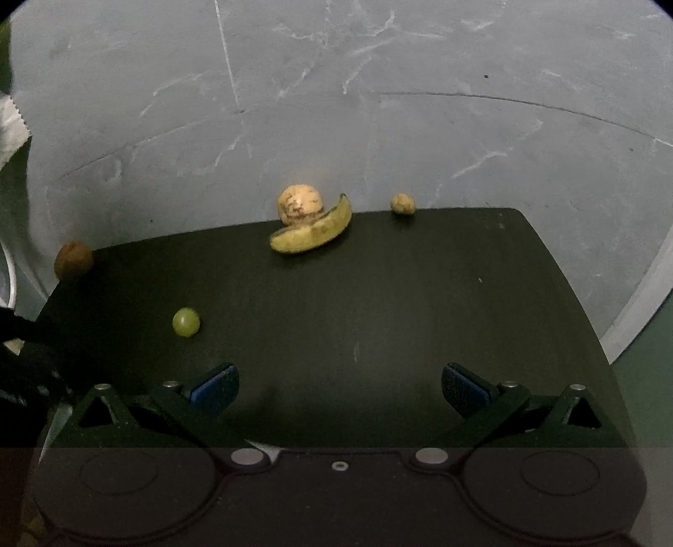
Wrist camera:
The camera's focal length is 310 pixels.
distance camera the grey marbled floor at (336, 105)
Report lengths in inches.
12.2 inches

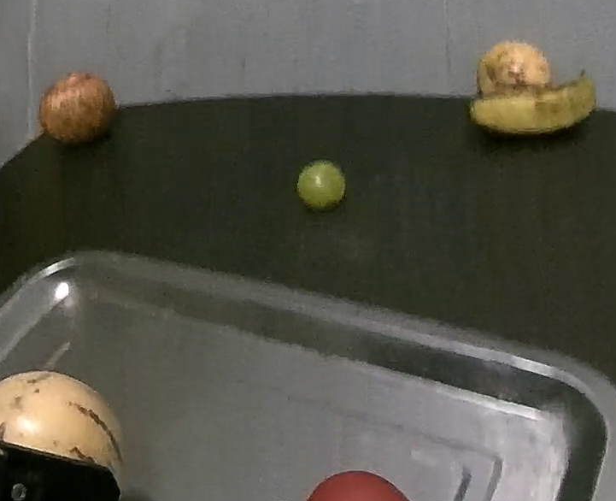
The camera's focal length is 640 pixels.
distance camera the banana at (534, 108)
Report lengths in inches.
16.3 inches

